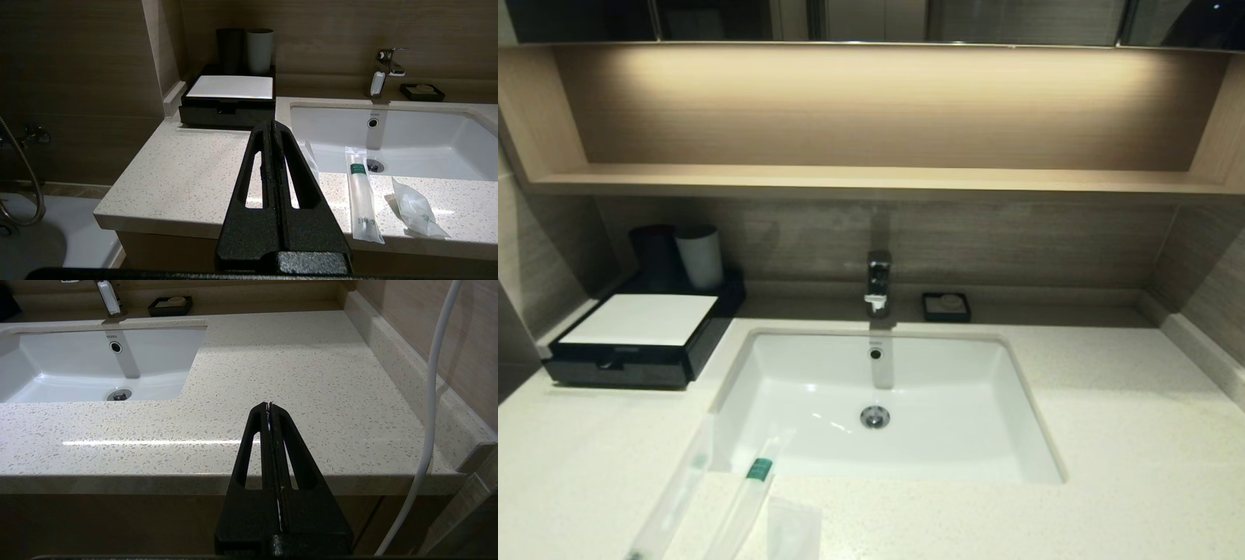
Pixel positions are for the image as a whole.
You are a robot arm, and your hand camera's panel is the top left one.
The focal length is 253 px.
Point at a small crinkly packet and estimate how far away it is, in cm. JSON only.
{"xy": [417, 210], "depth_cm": 35.1}
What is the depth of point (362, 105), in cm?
69.6
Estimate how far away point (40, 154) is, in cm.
75.7
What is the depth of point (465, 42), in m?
0.69
